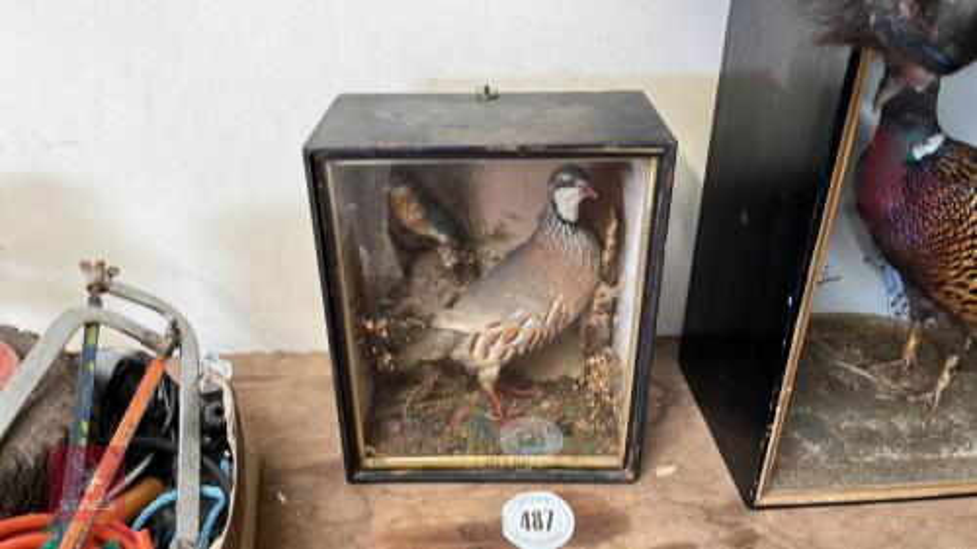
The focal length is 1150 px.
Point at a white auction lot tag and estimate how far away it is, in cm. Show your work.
Location: (538, 520)
Endpoints: (503, 518), (573, 524)
Size in the image = √((573 - 503)² + (524 - 518)²) = 70 px
Actual size ≈ 7.2 cm
Distance = focal length × actual size / size in the image = 1150 × 7.2 / 70 = 118.3 cm
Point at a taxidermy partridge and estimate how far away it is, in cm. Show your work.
Location: (520, 292)
Endpoints: (462, 364), (594, 192)
Size in the image = √((594 - 462)² + (364 - 192)²) = 217 px
Actual size ≈ 22.1 cm
Distance = focal length × actual size / size in the image = 1150 × 22.1 / 217 = 117.1 cm
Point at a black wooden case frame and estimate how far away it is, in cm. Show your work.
Location: (493, 143)
Endpoints: (489, 100), (493, 479)
Size in the image = √((493 - 489)² + (479 - 100)²) = 379 px
Actual size ≈ 35.6 cm
Distance = focal length × actual size / size in the image = 1150 × 35.6 / 379 = 108.0 cm
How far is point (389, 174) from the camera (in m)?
1.094
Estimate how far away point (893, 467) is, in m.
1.210
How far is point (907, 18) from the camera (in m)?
0.964
